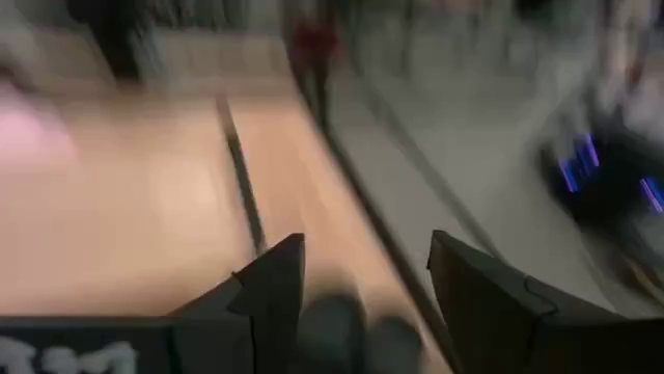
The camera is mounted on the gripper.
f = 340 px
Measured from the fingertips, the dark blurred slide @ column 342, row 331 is thirty-two centimetres away.
